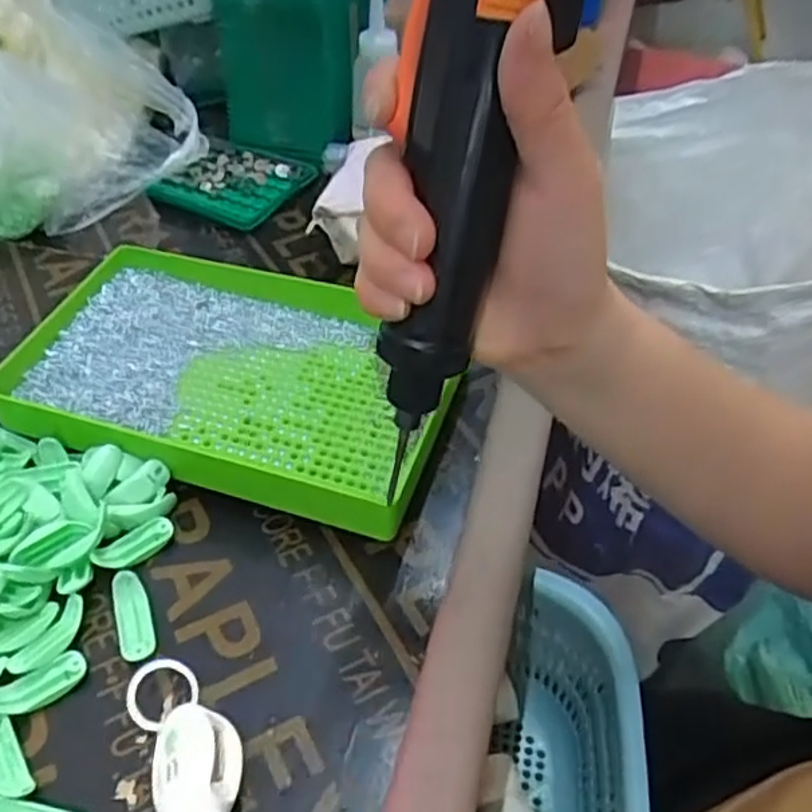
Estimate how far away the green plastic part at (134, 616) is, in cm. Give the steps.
Edges: (126, 569), (140, 662)
Physical size ≈ 4.3 cm
Size in pixels = √((140 - 126)² + (662 - 569)²) = 94 px
Focal length ≈ 770 px
Distance from the camera = focal length · physical size / size in pixels = 770 · 4.3 / 94 = 35.2 cm
